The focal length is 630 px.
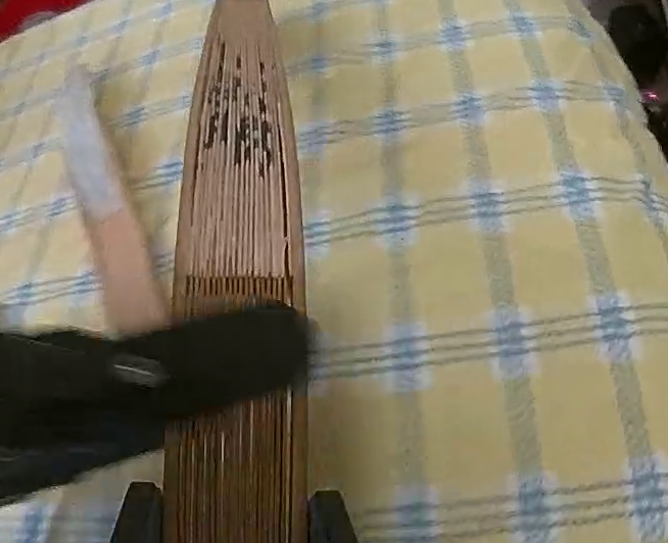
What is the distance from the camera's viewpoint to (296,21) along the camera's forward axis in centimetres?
27.9

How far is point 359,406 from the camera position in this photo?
165 mm

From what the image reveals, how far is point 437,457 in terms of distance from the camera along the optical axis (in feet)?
0.497

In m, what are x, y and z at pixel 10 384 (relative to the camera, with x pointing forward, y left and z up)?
(0.075, 0.043, -0.015)

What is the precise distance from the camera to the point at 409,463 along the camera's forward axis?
15.2 cm

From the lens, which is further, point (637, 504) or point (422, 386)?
point (422, 386)

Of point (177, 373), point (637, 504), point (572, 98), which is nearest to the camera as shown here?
point (177, 373)

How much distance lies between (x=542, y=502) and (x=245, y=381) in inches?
3.08

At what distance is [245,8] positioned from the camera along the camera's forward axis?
26.9cm

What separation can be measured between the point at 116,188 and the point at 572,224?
0.541 feet

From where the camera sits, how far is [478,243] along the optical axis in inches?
7.27

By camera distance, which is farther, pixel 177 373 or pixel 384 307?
pixel 384 307

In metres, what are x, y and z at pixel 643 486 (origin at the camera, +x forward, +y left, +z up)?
(0.133, -0.077, -0.049)

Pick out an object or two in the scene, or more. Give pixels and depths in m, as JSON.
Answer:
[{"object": "yellow-and-blue checked tablecloth", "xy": [505, 295], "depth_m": 0.173}]

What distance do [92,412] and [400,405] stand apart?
90 millimetres

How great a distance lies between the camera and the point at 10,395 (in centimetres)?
7.4

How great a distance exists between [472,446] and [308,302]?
6.6 cm

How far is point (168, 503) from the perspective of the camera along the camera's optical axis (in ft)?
0.373
